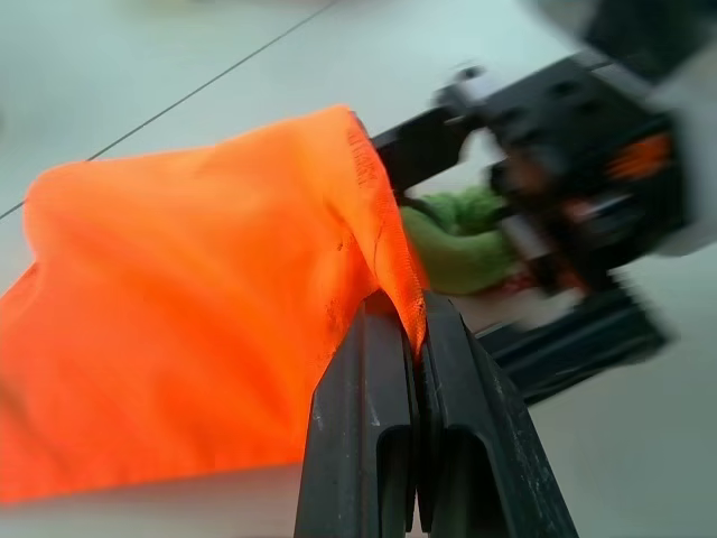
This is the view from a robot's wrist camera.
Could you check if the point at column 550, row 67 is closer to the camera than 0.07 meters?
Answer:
no
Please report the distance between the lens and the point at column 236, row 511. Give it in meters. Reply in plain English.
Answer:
Relative to the camera, the point at column 236, row 511 sits at a depth of 0.126 meters.
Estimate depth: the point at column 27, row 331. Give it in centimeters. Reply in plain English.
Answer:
From where the picture was taken, the point at column 27, row 331 is about 15.2 centimeters away.
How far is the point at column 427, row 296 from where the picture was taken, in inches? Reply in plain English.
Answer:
The distance from the camera to the point at column 427, row 296 is 3.3 inches.
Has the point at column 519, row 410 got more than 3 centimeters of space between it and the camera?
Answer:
yes
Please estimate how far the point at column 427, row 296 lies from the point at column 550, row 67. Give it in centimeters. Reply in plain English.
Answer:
The Euclidean distance from the point at column 427, row 296 to the point at column 550, row 67 measures 7.9 centimeters.
